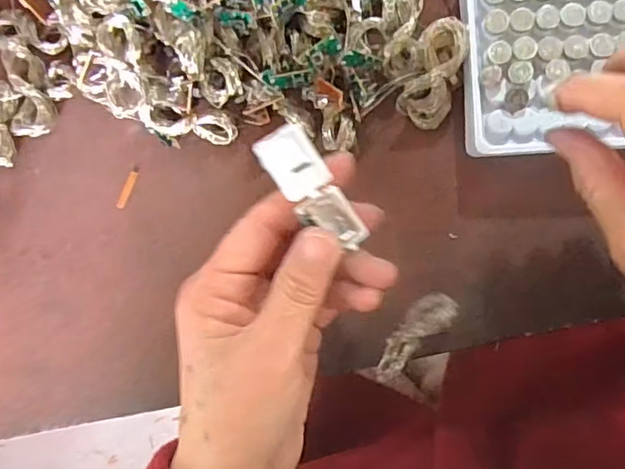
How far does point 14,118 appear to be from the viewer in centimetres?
33.8

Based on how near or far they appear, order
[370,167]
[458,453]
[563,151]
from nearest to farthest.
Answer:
1. [563,151]
2. [370,167]
3. [458,453]

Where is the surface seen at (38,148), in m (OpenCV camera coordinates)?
(-0.162, -0.051, 0.344)

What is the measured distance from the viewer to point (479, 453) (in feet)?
1.11

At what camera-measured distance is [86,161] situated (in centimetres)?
33.9

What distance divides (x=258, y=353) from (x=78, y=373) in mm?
159

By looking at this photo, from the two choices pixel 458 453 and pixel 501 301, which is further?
pixel 458 453

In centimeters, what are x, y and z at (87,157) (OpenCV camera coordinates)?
(-13.2, -4.6, 33.9)

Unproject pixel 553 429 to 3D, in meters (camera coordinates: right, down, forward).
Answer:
(0.143, 0.115, 0.336)

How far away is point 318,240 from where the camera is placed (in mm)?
226

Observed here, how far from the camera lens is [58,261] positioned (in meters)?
0.34

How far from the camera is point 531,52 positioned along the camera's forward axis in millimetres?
265

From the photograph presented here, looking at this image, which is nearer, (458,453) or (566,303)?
(566,303)

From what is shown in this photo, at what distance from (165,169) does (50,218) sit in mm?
79

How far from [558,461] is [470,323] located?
104 millimetres

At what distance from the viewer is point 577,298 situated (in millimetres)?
283

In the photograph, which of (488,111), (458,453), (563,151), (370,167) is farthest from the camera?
(458,453)

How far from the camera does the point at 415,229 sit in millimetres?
302

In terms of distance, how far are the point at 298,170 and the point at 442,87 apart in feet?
0.33

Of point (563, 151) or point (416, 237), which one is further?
point (416, 237)

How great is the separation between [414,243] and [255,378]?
12.2cm

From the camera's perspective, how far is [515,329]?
0.29 meters

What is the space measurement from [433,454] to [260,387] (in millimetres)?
167
